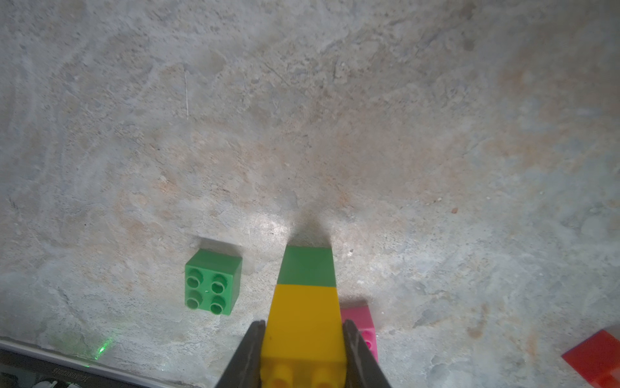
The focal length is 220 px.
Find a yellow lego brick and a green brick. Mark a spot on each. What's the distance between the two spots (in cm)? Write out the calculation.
Yellow lego brick: at (302, 352), depth ≈ 7.1 cm
Green brick: at (211, 270), depth ≈ 13.9 cm
Offset in the image plane ≈ 5.7 cm
Depth offset = 13.9 − 7.1 = 6.8 cm
Straight-line distance = √(offset in the image plane² + depth offset²) = √(5.7² + 6.8²) = 8.9 cm
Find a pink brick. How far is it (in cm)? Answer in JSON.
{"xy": [358, 314], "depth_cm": 15.6}
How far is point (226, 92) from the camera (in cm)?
12.1
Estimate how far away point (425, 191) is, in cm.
12.9
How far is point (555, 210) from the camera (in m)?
0.128
